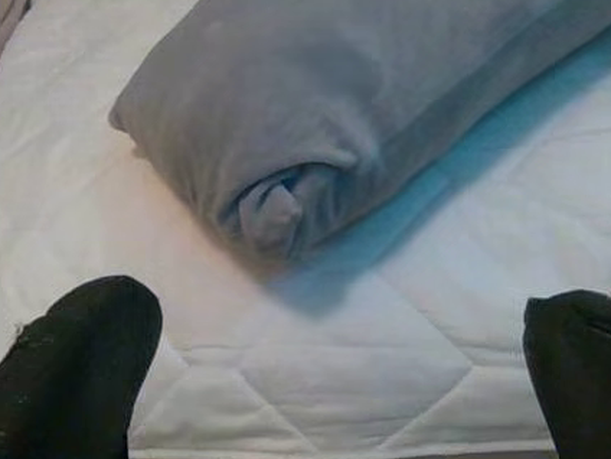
Which one is deeper in the image, the point at [238, 339] or the point at [412, 121]? -> point at [238, 339]
What is the distance between the camera and the point at [226, 169], in millimetres? No need to be exact. -> 315
Estimate depth: the point at [520, 136]. In millimetres, please. No need to be exact. -> 410
Given the point at [372, 397] and the point at [32, 218], return the one farther from the camera. -> point at [32, 218]
